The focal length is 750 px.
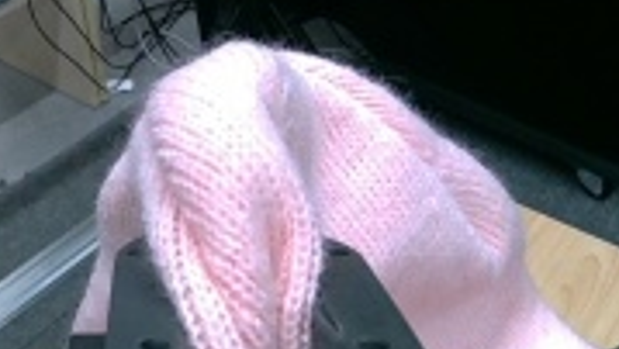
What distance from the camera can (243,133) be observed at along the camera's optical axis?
3.88 inches

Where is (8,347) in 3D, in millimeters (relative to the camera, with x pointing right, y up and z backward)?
(-526, -303, -1234)

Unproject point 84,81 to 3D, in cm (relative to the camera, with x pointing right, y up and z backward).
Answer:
(-53.0, 22.4, -174.1)

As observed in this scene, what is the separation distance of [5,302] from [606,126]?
3.727 feet

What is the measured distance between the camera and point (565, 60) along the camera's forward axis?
1467 mm

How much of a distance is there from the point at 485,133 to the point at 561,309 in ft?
3.795

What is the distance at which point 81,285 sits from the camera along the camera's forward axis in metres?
1.345

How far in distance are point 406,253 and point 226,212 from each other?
52 mm

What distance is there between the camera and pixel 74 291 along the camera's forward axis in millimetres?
1337

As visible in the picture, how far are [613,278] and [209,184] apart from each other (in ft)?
1.879

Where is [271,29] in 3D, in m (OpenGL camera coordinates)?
(-0.086, 0.301, -1.620)

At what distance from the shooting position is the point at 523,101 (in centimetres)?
157.7

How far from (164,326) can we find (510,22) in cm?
149.3

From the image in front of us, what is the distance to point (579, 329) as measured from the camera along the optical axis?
570mm

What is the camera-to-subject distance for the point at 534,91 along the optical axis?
154.8cm

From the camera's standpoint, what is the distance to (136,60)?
6.322ft

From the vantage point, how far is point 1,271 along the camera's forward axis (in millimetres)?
1351

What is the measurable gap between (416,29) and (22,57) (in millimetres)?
946
